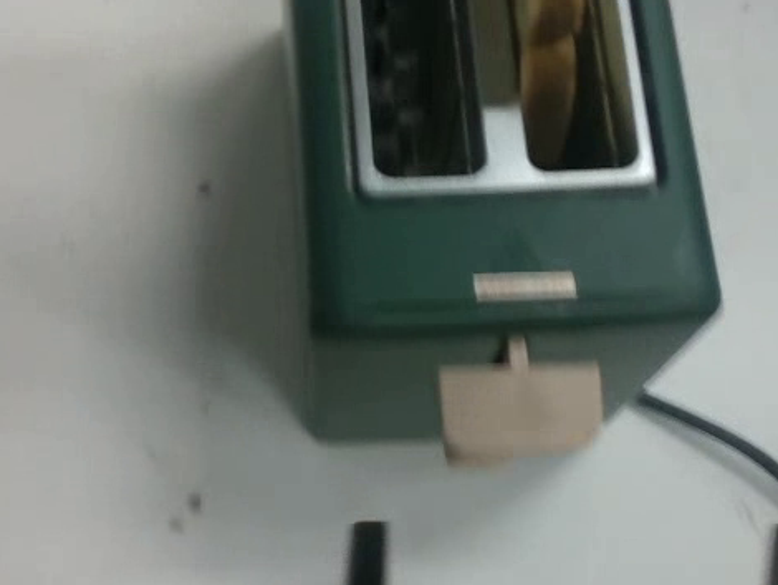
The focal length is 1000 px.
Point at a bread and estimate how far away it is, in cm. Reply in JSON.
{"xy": [557, 63], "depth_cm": 30.7}
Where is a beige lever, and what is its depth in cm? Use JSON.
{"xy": [518, 411], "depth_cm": 29.5}
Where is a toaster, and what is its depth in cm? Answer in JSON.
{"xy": [509, 264], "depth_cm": 29.8}
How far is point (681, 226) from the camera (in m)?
0.306
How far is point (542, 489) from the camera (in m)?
0.431
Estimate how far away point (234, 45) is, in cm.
47.7
